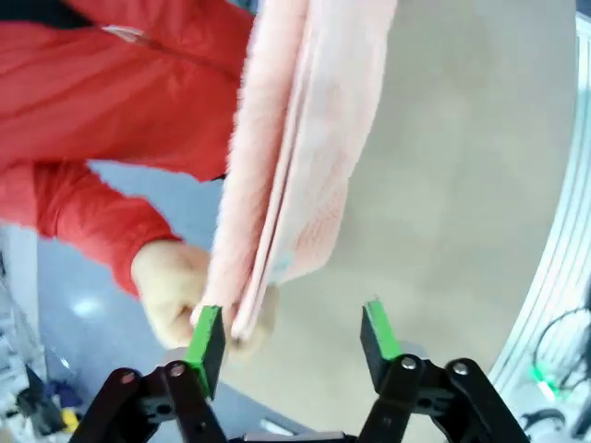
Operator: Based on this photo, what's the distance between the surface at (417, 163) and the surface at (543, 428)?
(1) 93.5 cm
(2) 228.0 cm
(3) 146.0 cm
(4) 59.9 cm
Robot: 4
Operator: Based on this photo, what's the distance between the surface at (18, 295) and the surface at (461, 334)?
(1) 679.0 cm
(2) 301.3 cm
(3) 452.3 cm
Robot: 3
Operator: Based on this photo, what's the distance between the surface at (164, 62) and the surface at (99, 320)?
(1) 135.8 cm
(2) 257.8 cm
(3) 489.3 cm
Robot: 2
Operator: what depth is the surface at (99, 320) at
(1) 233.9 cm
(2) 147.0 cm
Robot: 1
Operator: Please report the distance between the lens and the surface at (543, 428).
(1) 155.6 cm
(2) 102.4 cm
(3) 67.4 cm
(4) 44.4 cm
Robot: 4
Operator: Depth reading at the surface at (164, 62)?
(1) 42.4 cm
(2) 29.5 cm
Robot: 1
